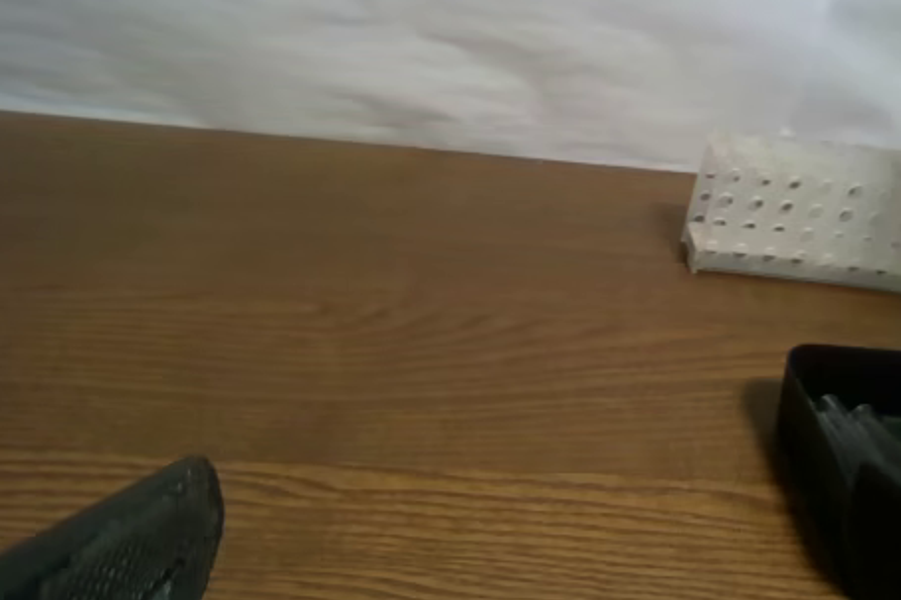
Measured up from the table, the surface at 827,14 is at 16 cm.
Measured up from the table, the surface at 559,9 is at 14 cm.
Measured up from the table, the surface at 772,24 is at 15 cm.
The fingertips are 17 cm off the table.
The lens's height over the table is 25 cm.
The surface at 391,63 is 8 cm above the table.
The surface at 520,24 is 12 cm above the table.
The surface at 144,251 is 0 cm above the table.
